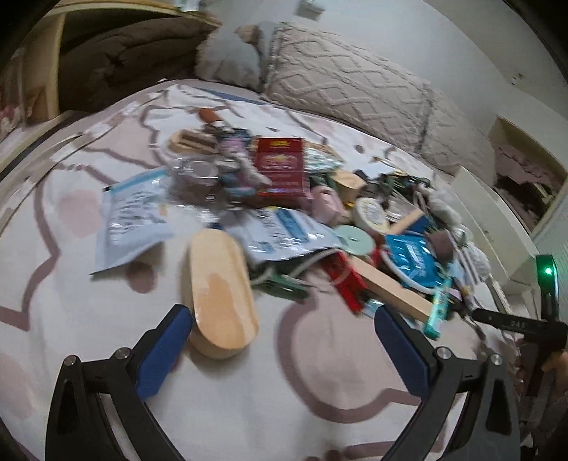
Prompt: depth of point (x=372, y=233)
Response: 23.4 cm.

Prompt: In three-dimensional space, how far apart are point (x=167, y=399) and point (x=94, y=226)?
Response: 13.9 cm.

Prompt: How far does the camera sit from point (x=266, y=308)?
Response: 14.4 cm.

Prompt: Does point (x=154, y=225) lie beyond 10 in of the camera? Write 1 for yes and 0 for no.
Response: 0

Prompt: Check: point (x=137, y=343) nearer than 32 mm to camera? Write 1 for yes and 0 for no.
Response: 0

